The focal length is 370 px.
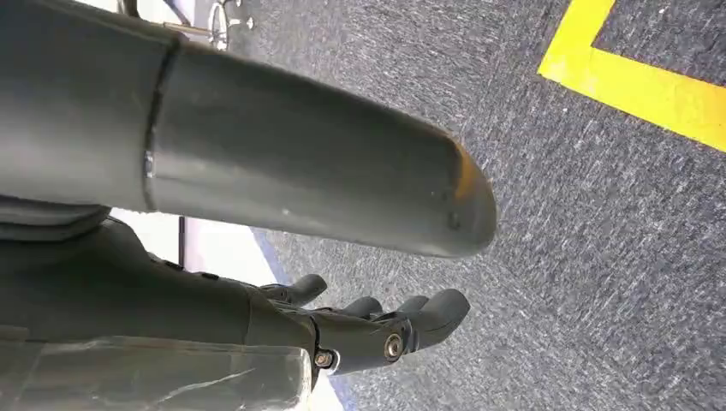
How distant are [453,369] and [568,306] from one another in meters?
0.333

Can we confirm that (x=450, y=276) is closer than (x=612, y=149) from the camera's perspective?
No

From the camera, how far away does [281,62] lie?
4.156 ft

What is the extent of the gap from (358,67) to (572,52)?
0.528 metres

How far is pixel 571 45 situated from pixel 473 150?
0.229 m

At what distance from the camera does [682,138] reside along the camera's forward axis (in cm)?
45.4

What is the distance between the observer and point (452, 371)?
82.4 cm

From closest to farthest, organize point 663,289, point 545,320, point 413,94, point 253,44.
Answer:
1. point 663,289
2. point 545,320
3. point 413,94
4. point 253,44

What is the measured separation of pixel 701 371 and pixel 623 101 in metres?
0.363

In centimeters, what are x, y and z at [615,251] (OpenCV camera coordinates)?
(36.3, 6.2, 53.0)

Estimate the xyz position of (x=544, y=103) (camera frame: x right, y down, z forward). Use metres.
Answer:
(0.288, -0.167, 0.584)

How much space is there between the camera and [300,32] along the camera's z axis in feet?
3.739

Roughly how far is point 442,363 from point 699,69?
69.9 centimetres

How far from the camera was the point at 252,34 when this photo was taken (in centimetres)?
141.9

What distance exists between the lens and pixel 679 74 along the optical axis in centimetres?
45.1

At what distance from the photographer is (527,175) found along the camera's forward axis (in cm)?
62.4

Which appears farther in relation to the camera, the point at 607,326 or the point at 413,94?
the point at 413,94

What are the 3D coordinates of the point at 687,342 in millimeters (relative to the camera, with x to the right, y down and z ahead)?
(420, 175, 477)

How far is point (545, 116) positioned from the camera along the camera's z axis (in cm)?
58.5

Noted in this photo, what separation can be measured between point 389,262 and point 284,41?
2.667 ft

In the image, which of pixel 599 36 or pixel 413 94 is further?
pixel 413 94

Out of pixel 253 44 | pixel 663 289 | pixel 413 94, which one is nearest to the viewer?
pixel 663 289

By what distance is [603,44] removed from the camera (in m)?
0.510
